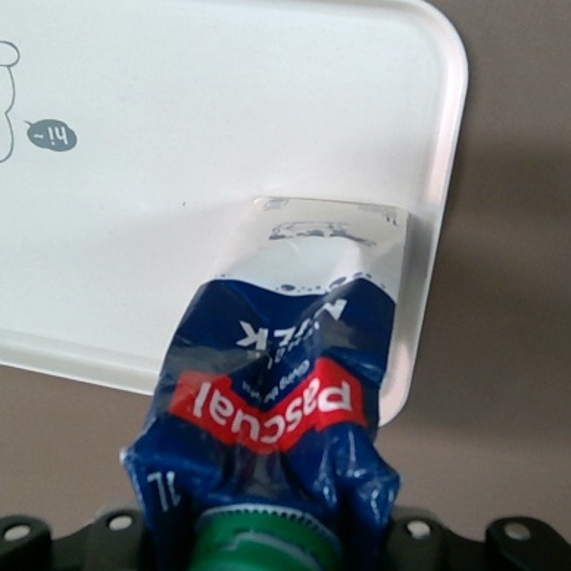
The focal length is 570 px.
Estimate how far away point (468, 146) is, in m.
0.26
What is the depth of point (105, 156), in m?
0.29
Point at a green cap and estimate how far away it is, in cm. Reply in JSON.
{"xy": [265, 565], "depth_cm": 9.9}
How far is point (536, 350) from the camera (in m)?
0.29
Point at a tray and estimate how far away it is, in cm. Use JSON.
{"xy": [75, 127], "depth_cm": 29.2}
